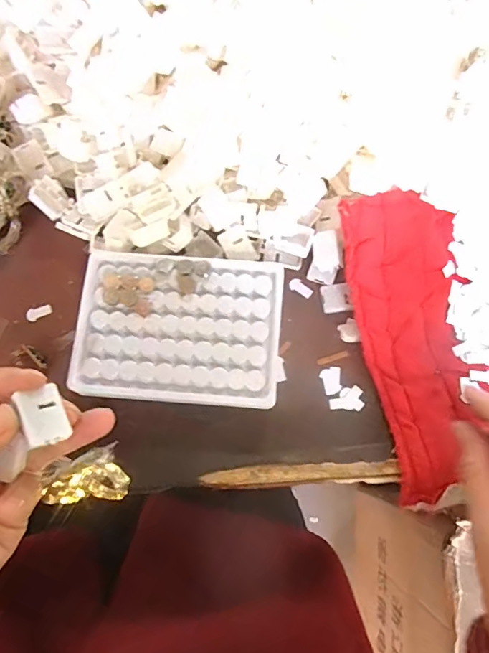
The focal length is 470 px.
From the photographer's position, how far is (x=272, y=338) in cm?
30.2

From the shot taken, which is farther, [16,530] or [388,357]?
[388,357]

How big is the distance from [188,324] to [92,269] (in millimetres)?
76

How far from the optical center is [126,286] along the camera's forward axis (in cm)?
31.1

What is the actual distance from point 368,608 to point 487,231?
2.177ft

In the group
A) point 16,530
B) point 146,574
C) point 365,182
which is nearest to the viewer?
point 16,530

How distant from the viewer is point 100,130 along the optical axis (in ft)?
1.08

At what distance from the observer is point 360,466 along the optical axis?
0.30 metres

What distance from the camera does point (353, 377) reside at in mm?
320

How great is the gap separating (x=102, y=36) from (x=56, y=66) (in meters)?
0.04

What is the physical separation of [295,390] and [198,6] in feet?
0.88

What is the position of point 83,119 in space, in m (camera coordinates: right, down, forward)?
(-0.112, -0.144, 0.328)

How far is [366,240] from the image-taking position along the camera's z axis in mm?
305

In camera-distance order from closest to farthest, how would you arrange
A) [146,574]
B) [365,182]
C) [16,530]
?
[16,530], [365,182], [146,574]

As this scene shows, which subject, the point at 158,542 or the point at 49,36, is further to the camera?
the point at 158,542

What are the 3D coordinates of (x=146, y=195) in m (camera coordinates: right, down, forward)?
(-0.067, -0.090, 0.322)

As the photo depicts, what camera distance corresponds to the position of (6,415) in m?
0.21

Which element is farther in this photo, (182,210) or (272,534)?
(272,534)

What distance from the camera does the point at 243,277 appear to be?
314mm

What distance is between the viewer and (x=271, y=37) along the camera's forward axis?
12.54 inches

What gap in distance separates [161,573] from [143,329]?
23.5 cm

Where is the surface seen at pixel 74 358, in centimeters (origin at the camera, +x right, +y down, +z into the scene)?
(-10.8, 2.0, 29.7)

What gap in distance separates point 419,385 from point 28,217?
300 mm
